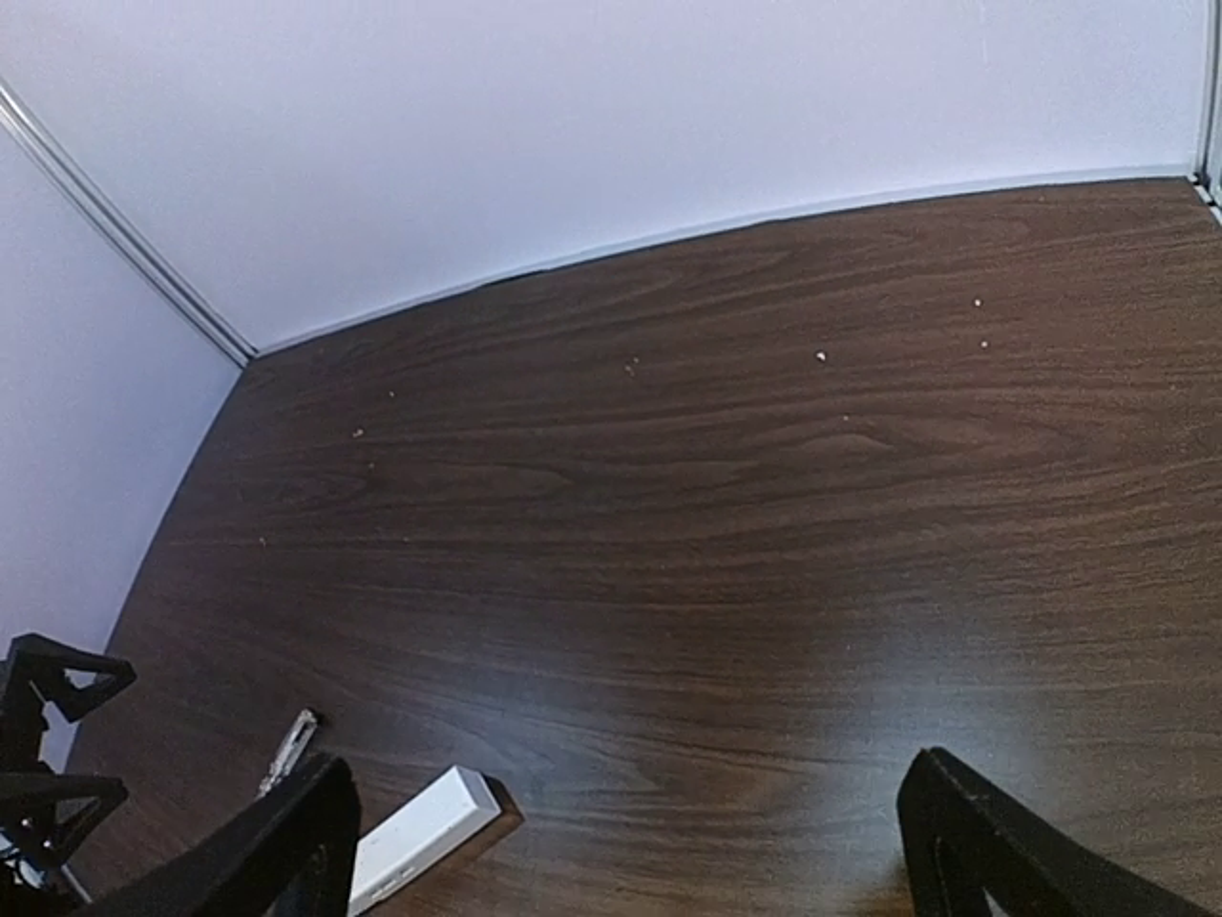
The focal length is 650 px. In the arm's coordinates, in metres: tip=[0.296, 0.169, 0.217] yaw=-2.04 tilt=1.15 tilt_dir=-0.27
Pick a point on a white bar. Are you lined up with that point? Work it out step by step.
White bar: at (455, 803)
Spot straight below the gripper: (826, 853)
Offset right in the image ≈ -0.179 m
Offset up in the image ≈ 0.034 m
Image right, in the arm's axes = (cos(yaw), sin(yaw)) = (cos(-2.04), sin(-2.04)) = (-0.452, -0.892)
Image up, in the arm's axes = (-sin(yaw), cos(yaw)) = (0.892, -0.452)
Move = offset right · image right + offset up · image up = -0.179 · (-0.452, -0.892) + 0.034 · (0.892, -0.452) = (0.111, 0.144) m
New position = tip + move = (0.296, 0.169) + (0.111, 0.144) = (0.407, 0.313) m
Length of the move = √(0.111² + 0.144²) = 0.182 m
Lined up (within 0.02 m)? 0.182 ≥ 0.02, so no
